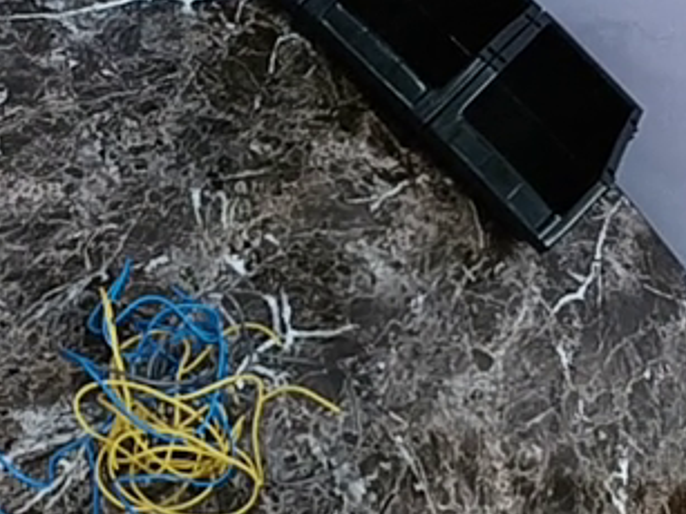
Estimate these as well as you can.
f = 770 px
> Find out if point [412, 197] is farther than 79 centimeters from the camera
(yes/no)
No
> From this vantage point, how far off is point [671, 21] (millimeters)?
Approx. 651 millimeters
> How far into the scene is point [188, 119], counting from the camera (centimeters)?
Approx. 45.2 centimeters
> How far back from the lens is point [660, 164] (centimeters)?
Approx. 72.3 centimeters
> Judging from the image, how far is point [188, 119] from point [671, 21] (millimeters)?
Approx. 469 millimeters
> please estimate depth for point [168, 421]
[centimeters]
Approx. 34.5 centimeters
